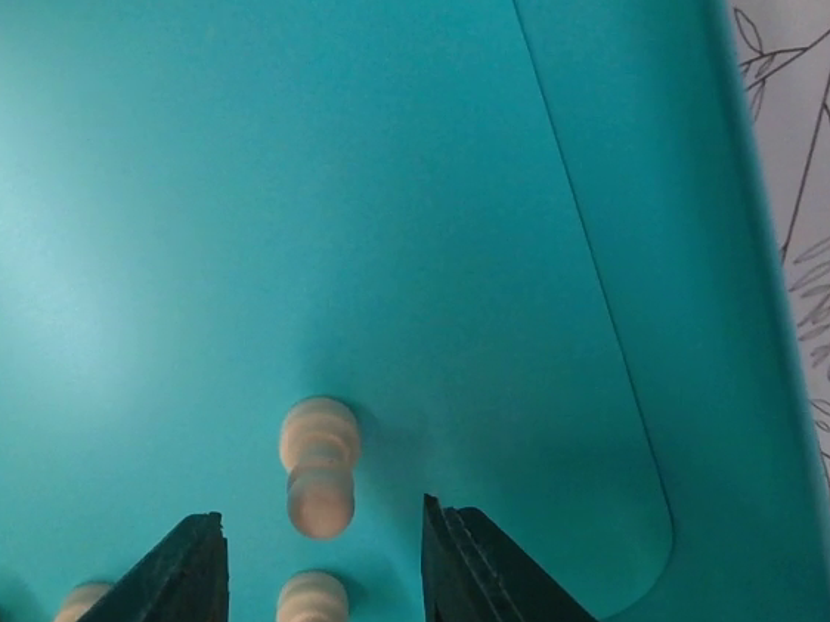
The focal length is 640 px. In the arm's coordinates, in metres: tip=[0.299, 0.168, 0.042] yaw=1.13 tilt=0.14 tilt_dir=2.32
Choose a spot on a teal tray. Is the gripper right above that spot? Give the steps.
Teal tray: pixel (121, 201)
Spot straight below the gripper: (337, 516)
Error right in the image ≈ -0.037 m
Error up in the image ≈ 0.048 m
Image right, in the arm's axes = (cos(yaw), sin(yaw)) = (cos(1.13), sin(1.13)) = (0.427, 0.904)
Image up, in the arm's axes = (-sin(yaw), cos(yaw)) = (-0.904, 0.427)
Move = error right * image right + error up * image up = -0.037 * (0.427, 0.904) + 0.048 * (-0.904, 0.427) = (-0.059, -0.013) m
Goal = tip + move = (0.299, 0.168) + (-0.059, -0.013) = (0.240, 0.155) m
Length of the move = sqrt((-0.059)^2 + (-0.013)^2) = 0.060 m
Lined up (within 0.02 m)? 0.060 >= 0.02, so no
